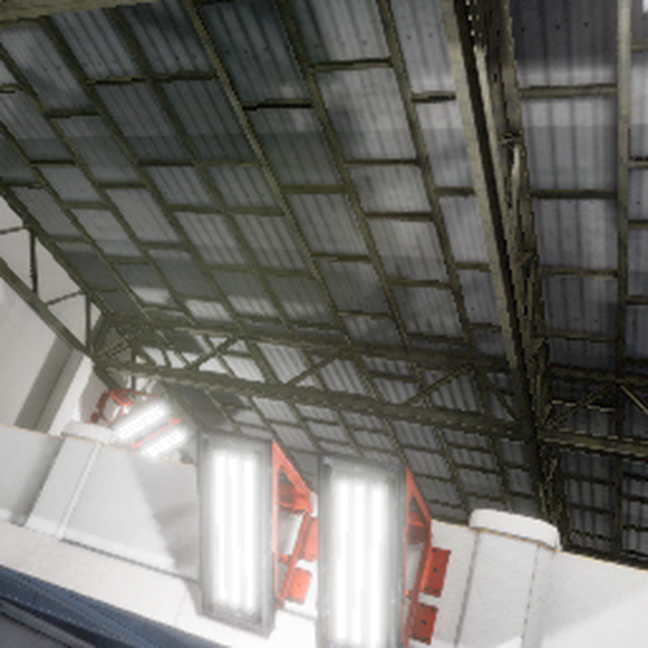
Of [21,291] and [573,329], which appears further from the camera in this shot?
[21,291]

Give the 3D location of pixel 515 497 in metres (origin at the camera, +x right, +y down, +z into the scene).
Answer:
(3.57, 3.39, 16.97)

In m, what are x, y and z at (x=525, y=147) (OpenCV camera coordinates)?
(1.93, -1.79, 8.57)

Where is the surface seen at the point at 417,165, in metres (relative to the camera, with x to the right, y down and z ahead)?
(0.94, -1.74, 9.08)

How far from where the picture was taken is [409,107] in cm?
835

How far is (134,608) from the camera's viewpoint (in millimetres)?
6813

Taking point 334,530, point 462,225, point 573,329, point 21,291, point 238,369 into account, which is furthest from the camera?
point 238,369

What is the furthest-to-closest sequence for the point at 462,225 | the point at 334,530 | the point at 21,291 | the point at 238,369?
1. the point at 238,369
2. the point at 21,291
3. the point at 462,225
4. the point at 334,530

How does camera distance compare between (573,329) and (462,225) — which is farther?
(573,329)

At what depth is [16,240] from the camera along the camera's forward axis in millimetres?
12289

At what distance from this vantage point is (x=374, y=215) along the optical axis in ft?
33.0

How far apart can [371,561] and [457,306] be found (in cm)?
592

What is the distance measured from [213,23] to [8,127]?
4.05 m

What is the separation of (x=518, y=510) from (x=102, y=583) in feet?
39.6

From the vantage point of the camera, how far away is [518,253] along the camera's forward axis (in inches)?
378

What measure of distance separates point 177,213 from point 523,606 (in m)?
7.13

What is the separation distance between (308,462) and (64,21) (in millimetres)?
12518

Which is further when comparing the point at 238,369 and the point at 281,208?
the point at 238,369

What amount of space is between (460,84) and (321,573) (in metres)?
3.85

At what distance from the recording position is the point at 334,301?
40.1 feet

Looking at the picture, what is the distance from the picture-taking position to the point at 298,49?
8.01m

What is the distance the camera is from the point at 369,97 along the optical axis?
333 inches

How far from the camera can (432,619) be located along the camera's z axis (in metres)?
6.32
